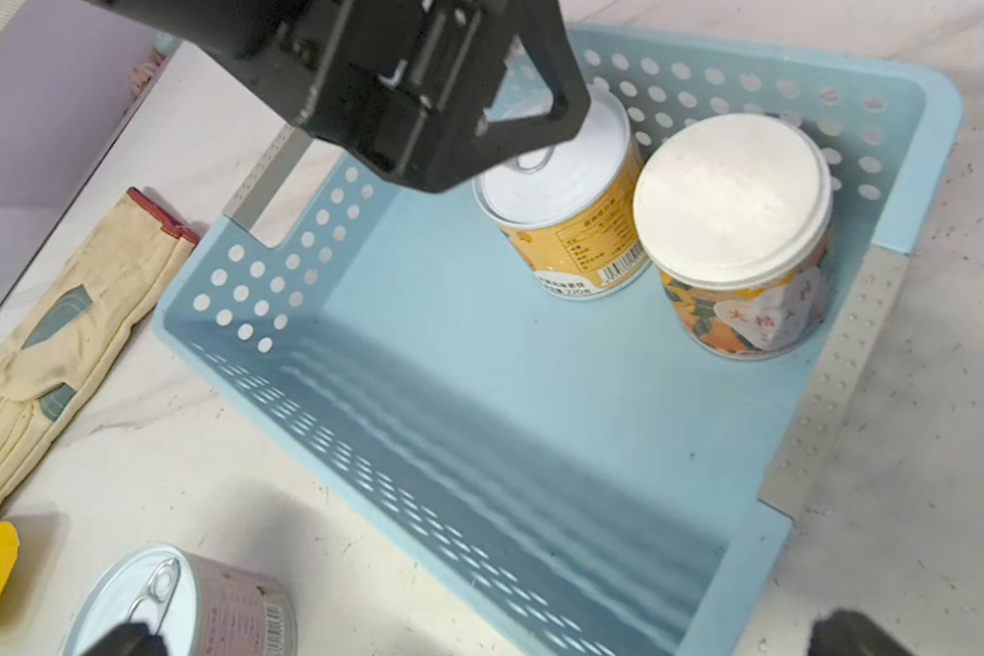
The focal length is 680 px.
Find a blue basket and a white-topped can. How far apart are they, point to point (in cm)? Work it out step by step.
Blue basket: pixel (577, 463), depth ~ 29.4 cm
White-topped can: pixel (731, 198), depth ~ 23.7 cm
Difference across the image ~ 11.2 cm
Depth difference = 29.4 - 23.7 = 5.7 cm
Distance = sqrt(difference across the image**2 + depth difference**2) = sqrt(11.2**2 + 5.7**2) = 12.6 cm
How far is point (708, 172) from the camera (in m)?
0.25
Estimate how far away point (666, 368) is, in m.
0.30
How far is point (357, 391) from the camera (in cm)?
36.8
